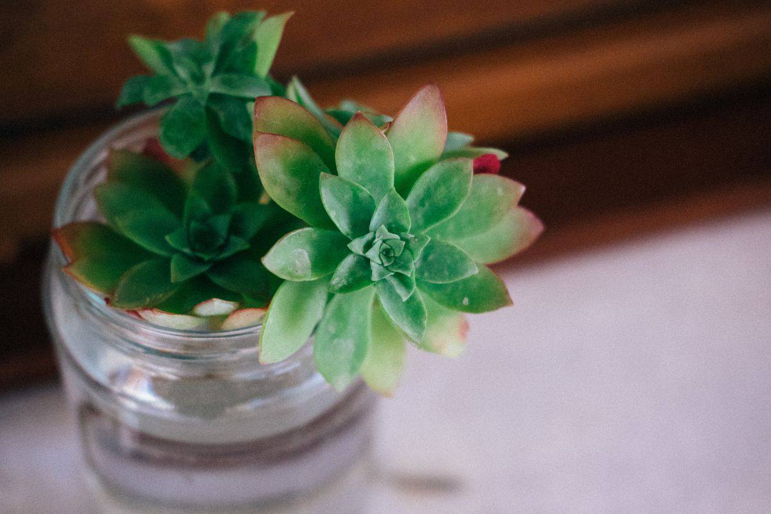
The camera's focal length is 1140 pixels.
1. How far is the central leaf cluster at pixel x=390, y=254 away from the jar rim at pixel x=96, y=299?
A) 0.045 m B) 0.095 m
B) 0.095 m
2. Quick check: width of the pointed succulent leaf at pixel x=417, y=135?
0.015 m
3. Looking at the dark green succulent at pixel x=177, y=243, how wide is it?
A) 0.012 m B) 0.037 m C) 0.021 m D) 0.065 m
D) 0.065 m
4. Quick check: the green succulent rosette at pixel x=381, y=235 wider than 0.1 m?
A) No B) Yes
A) No
5. What's the minimum gripper opening that fits around the central leaf cluster at pixel x=390, y=254?
A) 0.072 m B) 0.148 m C) 0.017 m D) 0.035 m
C) 0.017 m
6. Can I get the width of the jar rim?
A) 0.067 m B) 0.135 m
A) 0.067 m
